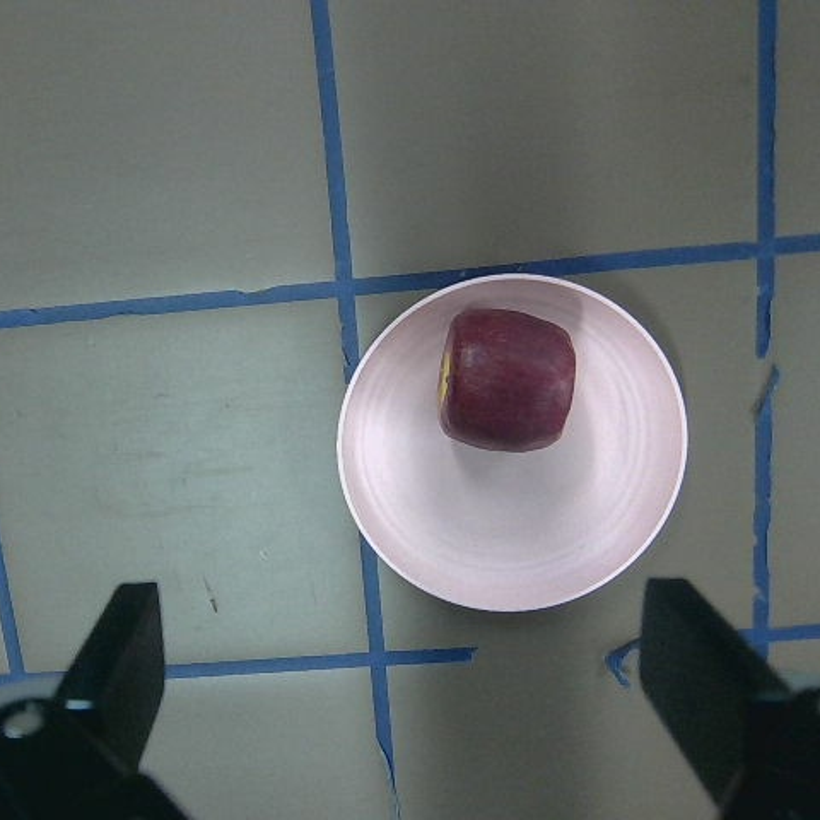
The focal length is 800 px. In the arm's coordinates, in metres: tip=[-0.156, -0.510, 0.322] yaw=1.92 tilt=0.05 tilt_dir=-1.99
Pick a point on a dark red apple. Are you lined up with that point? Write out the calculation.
Dark red apple: at (508, 359)
Going straight down, the gripper lands at: (393, 381)
Gap right in the image ≈ 0.057 m
Gap up in the image ≈ 0.020 m
Image right, in the arm's axes = (cos(yaw), sin(yaw)) = (cos(1.92), sin(1.92)) = (-0.342, 0.940)
Image up, in the arm's axes = (-sin(yaw), cos(yaw)) = (-0.940, -0.342)
Move = gap right × image right + gap up × image up = 0.057 × (-0.342, 0.940) + 0.020 × (-0.940, -0.342) = (-0.038, 0.047) m
Target = tip + move = (-0.156, -0.510) + (-0.038, 0.047) = (-0.194, -0.463) m
Distance to move = √((-0.038)² + 0.047²) = 0.060 m
Lined up (within 0.02 m)? 0.060 ≥ 0.02, so no
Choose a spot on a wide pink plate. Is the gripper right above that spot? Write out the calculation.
Wide pink plate: at (489, 530)
Going straight down, the gripper lands at: (393, 381)
Gap right in the image ≈ 0.059 m
Gap up in the image ≈ -0.093 m
Image right, in the arm's axes = (cos(yaw), sin(yaw)) = (cos(1.92), sin(1.92)) = (-0.342, 0.940)
Image up, in the arm's axes = (-sin(yaw), cos(yaw)) = (-0.940, -0.342)
Move = gap right × image right + gap up × image up = 0.059 × (-0.342, 0.940) + (-0.093) × (-0.940, -0.342) = (0.067, 0.087) m
Target = tip + move = (-0.156, -0.510) + (0.067, 0.087) = (-0.089, -0.423) m
Distance to move = √(0.067² + 0.087²) = 0.110 m
Lined up (within 0.02 m)? 0.110 ≥ 0.02, so no
